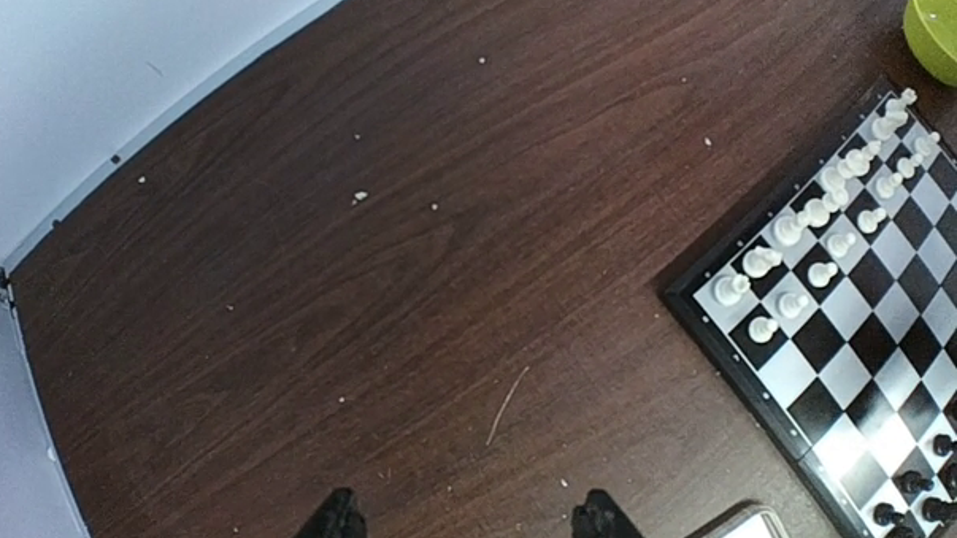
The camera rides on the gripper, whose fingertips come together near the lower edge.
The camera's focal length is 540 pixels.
How far laterally do the gripper fingers have to travel to be aligned with the board located at x=849, y=389?
1. 247mm right
2. 247mm left
Answer: 1.
What advance is still needed to bring the fingertips level with the board located at x=849, y=389?
1. 150mm
2. 298mm
Answer: 1.
By how much should the gripper move forward to bring its tips level with the black pawn located at x=905, y=478?
1. 21mm
2. 101mm
3. 46mm
4. 10mm
Answer: 2.
